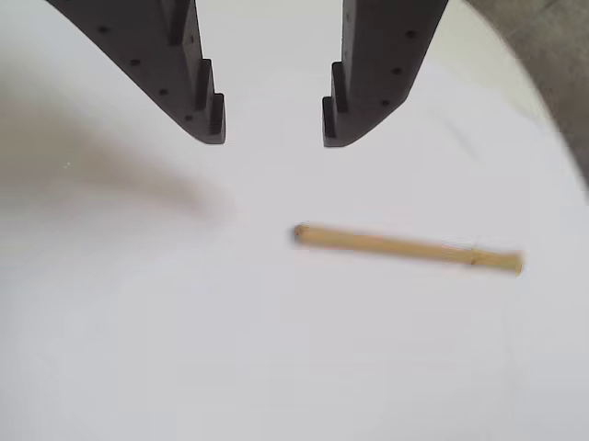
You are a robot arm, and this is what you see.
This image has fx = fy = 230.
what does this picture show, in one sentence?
an open dark gripper above a white surface with a thin, light brown stick lying on it.
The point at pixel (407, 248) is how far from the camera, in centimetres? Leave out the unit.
20
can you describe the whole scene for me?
a dark two-fingered gripper reaches in from the top, with its jaws open. below it, a thin tan stick that looks like bamboo lies on a plain white surface. a bit of grey shows past the curved edge in the upper right corner.
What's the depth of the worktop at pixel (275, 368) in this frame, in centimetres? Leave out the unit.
14
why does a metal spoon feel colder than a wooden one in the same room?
metal conducts heat away from your hand faster than wood does.
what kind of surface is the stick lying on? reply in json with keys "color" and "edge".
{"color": "white", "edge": "curved"}
